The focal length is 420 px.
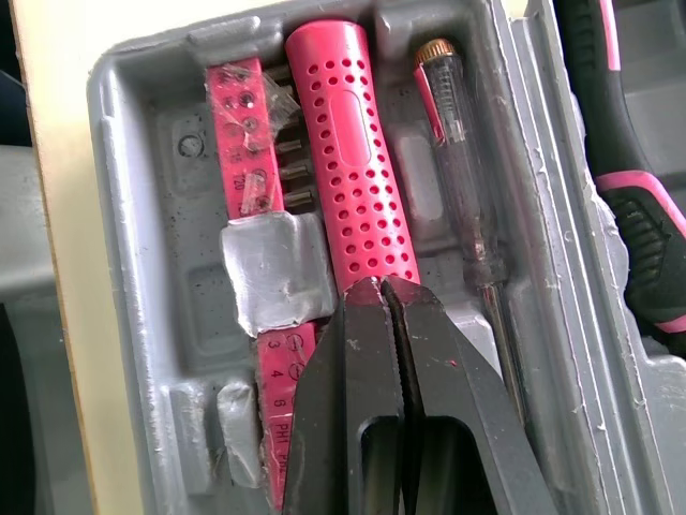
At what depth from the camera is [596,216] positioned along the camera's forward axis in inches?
4.19

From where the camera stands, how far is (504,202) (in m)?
0.11

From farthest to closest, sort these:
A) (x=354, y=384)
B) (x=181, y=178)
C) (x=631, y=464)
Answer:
(x=181, y=178) > (x=631, y=464) > (x=354, y=384)

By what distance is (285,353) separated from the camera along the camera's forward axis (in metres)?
0.11

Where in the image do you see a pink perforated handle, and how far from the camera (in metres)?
[348, 161], 0.113 metres

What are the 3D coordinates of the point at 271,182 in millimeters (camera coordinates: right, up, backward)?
(-20, 21, -118)

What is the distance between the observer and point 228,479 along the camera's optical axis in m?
0.12

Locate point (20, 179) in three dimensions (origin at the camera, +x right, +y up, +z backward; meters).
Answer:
(-0.192, 0.047, -0.246)

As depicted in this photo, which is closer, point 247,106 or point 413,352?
point 413,352

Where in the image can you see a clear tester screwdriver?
[460,182]

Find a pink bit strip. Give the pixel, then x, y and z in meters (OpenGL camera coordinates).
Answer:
(252, 161), at (-0.026, 0.028, -0.118)

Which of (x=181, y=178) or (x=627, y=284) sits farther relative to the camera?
(x=181, y=178)

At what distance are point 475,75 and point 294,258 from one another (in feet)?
0.23

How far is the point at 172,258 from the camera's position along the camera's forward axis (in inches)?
5.01

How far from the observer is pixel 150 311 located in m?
0.12

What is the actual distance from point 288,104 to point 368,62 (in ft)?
0.09

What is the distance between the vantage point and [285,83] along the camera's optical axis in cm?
12.4

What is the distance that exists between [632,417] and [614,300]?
0.03 meters

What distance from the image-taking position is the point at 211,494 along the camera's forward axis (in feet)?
0.39

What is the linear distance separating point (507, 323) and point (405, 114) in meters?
0.07
